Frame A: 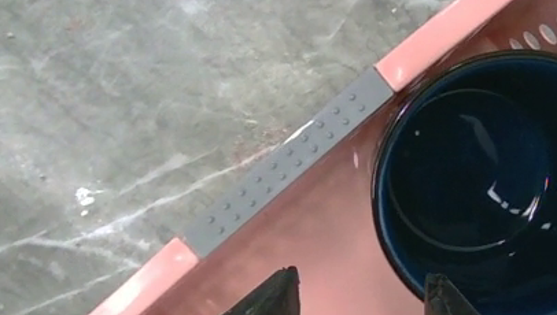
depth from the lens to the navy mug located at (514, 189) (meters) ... 0.245
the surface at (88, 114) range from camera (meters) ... 0.275
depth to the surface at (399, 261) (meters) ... 0.181
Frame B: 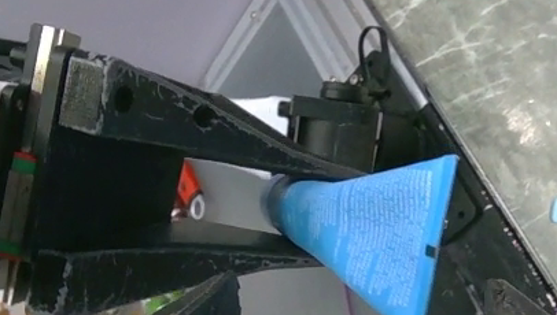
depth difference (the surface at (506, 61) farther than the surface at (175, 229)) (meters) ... 0.261
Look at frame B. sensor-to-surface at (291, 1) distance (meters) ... 0.702
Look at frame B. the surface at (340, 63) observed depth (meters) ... 0.633
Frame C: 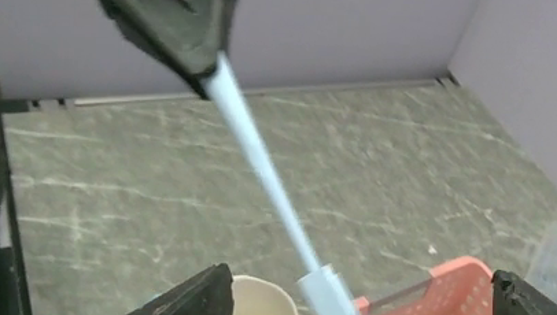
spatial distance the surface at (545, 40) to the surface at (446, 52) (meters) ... 0.219
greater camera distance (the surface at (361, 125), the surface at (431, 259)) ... surface at (361, 125)
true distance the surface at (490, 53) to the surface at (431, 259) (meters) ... 0.440
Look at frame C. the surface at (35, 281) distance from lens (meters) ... 0.603
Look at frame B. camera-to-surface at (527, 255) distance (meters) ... 0.458
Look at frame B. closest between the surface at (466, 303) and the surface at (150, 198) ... surface at (150, 198)
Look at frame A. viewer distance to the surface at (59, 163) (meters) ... 0.278
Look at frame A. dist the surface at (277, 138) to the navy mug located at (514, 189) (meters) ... 0.106
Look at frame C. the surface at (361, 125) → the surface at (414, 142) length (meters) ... 0.081
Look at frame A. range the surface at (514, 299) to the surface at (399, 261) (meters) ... 0.050
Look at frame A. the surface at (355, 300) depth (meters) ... 0.268
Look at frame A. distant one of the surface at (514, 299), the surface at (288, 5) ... surface at (288, 5)
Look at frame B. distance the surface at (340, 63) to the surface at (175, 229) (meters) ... 0.441
